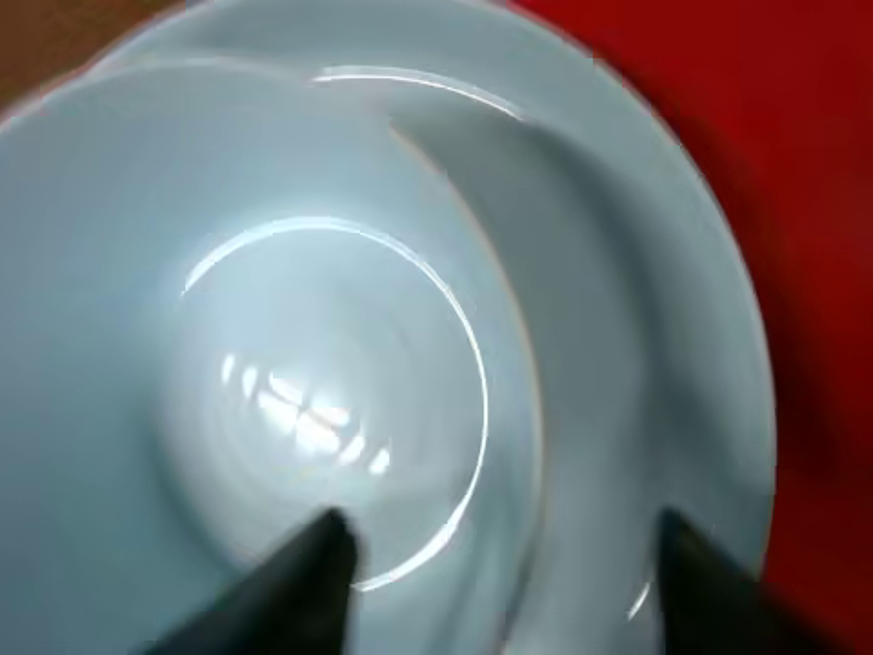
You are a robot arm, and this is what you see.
> A hand reaching in from which edge of the photo is less likely to knock the pale blue bowl @ (270, 346), right or left?
right
> Turned upside down by a half turn, would the image show the pale blue bowl @ (270, 346) in its right half?
yes
